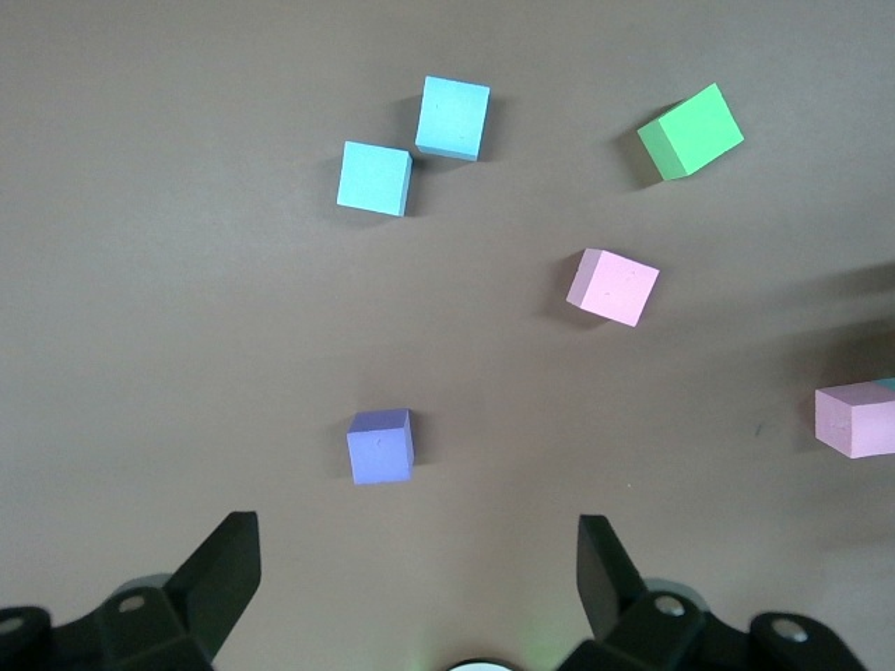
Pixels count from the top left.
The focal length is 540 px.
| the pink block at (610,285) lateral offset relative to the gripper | right by 16.4 cm |
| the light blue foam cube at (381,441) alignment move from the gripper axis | left by 6.4 cm and down by 7.6 cm |
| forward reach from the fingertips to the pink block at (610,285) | 37.1 cm |
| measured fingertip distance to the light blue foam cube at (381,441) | 40.8 cm |
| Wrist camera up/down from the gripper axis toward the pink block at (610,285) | up |
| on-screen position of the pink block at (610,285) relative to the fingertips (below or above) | above |
